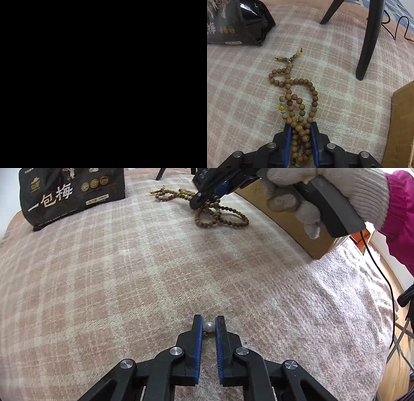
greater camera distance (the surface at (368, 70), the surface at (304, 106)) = the surface at (368, 70)
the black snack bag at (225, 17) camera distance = 11.8 centimetres
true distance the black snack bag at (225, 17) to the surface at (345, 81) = 21.1 centimetres
